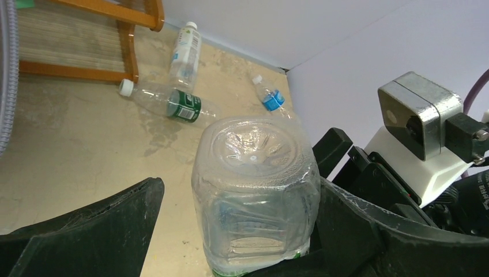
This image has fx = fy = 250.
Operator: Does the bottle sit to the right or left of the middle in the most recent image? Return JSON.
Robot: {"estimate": "left"}
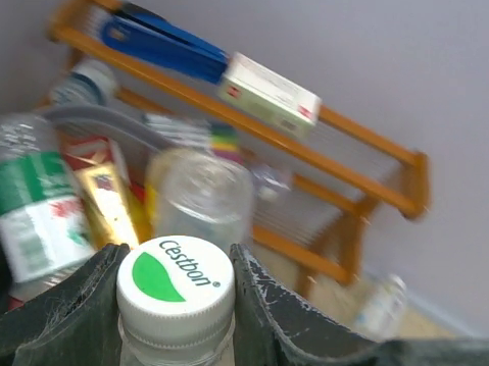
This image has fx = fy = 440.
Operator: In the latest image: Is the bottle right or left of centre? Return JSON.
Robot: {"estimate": "left"}
